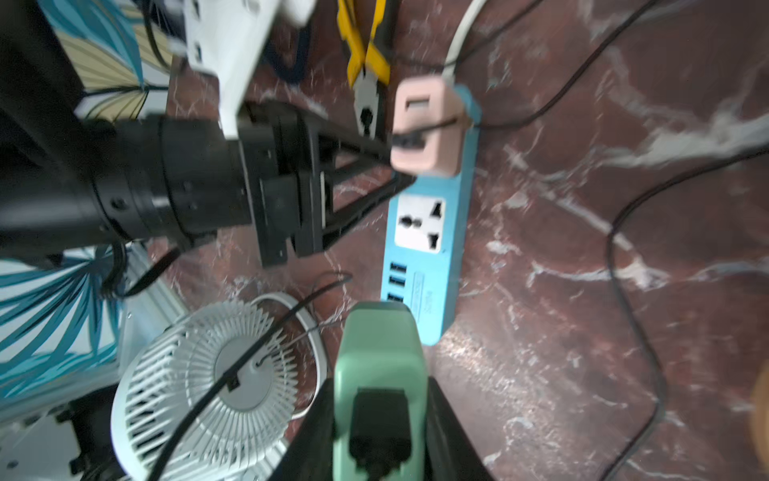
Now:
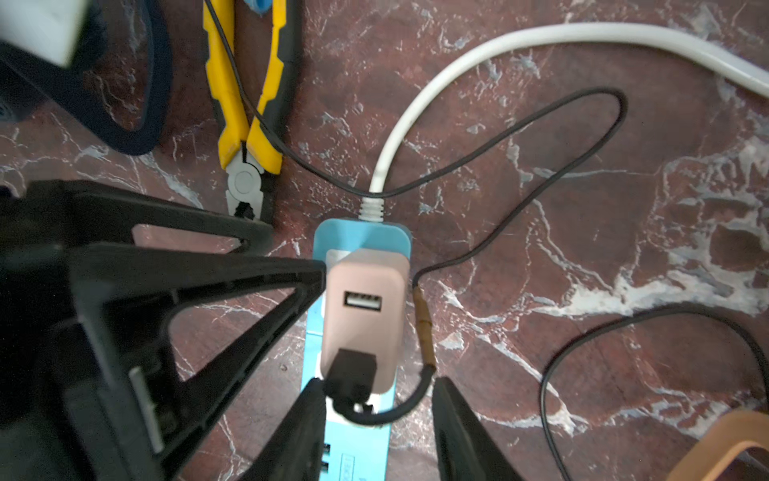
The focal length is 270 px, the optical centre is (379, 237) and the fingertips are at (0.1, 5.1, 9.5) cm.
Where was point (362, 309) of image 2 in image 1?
[416, 108]
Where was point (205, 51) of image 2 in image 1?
[336, 5]
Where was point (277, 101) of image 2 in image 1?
[384, 22]
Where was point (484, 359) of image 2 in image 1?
[547, 216]
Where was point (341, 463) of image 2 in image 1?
[414, 280]
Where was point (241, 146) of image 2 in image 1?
[361, 66]
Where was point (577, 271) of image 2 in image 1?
[660, 115]
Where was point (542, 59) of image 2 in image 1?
out of view
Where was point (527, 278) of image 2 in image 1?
[597, 132]
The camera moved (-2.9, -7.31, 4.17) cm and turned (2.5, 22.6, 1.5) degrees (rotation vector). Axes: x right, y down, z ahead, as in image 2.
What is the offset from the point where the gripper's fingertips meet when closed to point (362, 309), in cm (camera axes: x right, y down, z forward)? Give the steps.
In image 1: (416, 108)
Lens distortion: small, but non-square pixels can throw off triangulation
Estimated depth ≈ 10.0 cm
Right of the camera ≈ -0.6 cm
Down from the camera ≈ 2.5 cm
Offset = (right, down, depth) - fingertips = (-0.6, 2.5, 10.0) - (0.1, 5.1, 9.5) = (-0.7, -2.6, 0.5) cm
Between the fingers? no
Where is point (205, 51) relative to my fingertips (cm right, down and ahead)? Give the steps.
In image 1: (336, 5)
Lens distortion: small, but non-square pixels can throw off triangulation
Estimated depth ≈ 15.9 cm
Right of the camera ≈ -10.3 cm
Down from the camera ≈ -10.2 cm
Offset = (right, down, depth) - fingertips = (-10.3, -10.2, 15.9) - (0.1, 5.1, 9.5) = (-10.4, -15.3, 6.4) cm
Between the fingers? no
